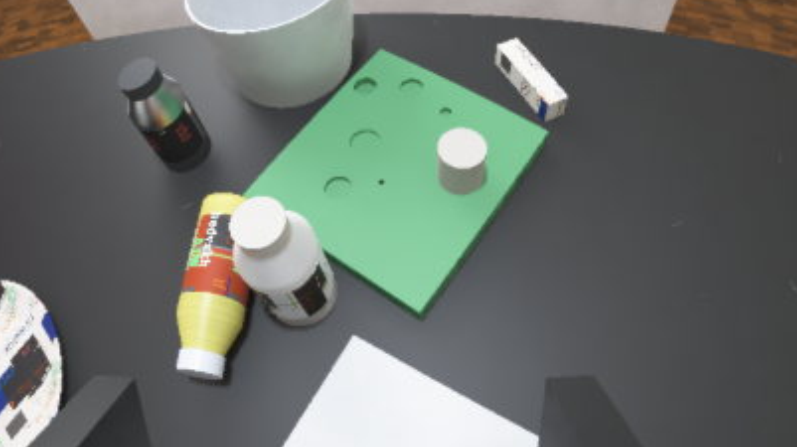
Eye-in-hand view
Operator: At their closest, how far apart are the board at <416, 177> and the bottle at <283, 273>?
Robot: 0.5cm
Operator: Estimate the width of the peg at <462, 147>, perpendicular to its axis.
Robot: 3.2cm
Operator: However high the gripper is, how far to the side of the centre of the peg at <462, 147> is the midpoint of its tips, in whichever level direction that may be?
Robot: 19.8cm
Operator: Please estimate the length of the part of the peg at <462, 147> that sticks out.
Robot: 3.4cm
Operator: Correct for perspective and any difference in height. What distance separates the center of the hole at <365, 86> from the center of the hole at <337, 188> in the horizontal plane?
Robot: 9.5cm
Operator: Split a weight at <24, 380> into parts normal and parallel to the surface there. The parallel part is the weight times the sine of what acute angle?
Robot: 0 deg
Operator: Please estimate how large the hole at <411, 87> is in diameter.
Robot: 1.8cm
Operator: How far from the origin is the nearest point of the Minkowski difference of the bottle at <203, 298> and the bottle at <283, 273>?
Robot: 0.7cm
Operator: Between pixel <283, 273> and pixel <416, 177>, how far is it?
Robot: 13.3cm
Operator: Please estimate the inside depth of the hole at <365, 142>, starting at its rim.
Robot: 0.3cm
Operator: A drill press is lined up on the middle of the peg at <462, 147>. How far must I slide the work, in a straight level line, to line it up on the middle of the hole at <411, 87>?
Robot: 8.9cm
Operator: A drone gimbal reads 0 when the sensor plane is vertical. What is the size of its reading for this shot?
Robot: 63 deg
